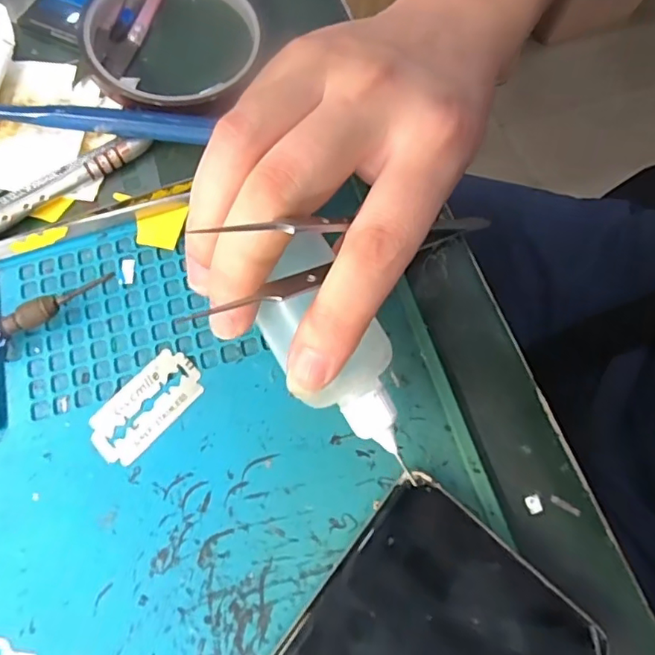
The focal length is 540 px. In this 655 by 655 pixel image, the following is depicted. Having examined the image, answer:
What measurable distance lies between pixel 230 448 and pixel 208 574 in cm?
3.9

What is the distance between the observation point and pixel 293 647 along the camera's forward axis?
0.184 m

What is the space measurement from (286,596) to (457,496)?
0.214ft

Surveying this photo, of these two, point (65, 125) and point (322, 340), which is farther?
point (65, 125)

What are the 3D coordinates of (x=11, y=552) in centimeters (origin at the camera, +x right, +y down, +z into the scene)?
(-10.7, 7.3, 19.5)

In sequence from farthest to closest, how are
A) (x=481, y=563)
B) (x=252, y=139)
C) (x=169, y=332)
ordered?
(x=169, y=332) → (x=481, y=563) → (x=252, y=139)

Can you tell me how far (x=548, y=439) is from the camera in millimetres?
212

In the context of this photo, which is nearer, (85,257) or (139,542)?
(139,542)

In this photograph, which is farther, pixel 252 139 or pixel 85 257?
pixel 85 257

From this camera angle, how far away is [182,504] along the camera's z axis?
0.201 metres

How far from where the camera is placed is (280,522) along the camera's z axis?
201 mm

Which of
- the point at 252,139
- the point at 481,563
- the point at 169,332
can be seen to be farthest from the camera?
the point at 169,332

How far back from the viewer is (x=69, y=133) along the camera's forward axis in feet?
0.728

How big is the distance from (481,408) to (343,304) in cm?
8.7

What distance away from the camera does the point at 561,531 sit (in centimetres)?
20.5

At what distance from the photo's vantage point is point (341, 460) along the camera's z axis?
20.6 cm

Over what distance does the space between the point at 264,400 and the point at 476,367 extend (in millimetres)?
82

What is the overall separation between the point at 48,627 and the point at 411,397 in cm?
14.0

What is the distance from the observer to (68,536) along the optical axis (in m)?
0.197

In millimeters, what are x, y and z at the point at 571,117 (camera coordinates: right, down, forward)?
(560, -489, 1206)

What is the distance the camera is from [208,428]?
207 millimetres

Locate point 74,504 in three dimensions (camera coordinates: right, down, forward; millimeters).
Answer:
(-88, 59, 200)

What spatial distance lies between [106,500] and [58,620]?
0.117ft
